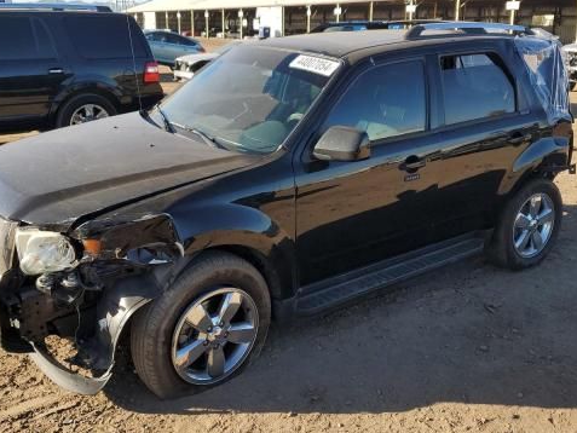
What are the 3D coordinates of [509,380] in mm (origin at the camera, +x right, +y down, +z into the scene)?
(1285, 950, 3528)

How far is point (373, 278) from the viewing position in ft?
12.9

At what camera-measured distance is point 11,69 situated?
773cm

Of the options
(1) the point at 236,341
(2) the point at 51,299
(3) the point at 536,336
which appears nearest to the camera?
(2) the point at 51,299

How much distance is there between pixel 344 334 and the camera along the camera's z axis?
3918 millimetres

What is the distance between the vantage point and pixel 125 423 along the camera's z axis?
3.05 m

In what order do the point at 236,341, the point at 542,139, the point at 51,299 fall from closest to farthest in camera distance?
the point at 51,299 → the point at 236,341 → the point at 542,139

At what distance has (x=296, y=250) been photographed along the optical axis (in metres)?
3.50

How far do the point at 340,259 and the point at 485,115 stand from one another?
66.2 inches

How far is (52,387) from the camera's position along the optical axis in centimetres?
331

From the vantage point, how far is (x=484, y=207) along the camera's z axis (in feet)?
15.0

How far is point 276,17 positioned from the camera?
147ft

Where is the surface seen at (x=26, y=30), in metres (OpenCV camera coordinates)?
(-3.49, -2.47, 7.90)

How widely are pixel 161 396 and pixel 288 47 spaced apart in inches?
96.2

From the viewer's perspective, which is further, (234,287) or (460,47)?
(460,47)

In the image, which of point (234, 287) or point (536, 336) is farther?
point (536, 336)

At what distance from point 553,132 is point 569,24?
119 feet

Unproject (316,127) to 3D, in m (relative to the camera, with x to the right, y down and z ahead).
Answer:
(0.16, -0.52, 3.52)

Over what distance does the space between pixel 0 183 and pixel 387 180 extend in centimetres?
226

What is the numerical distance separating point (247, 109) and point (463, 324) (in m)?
2.05

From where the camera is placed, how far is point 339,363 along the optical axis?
3.60 meters

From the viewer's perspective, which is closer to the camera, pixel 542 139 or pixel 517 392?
pixel 517 392

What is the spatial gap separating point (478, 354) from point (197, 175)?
6.76 feet
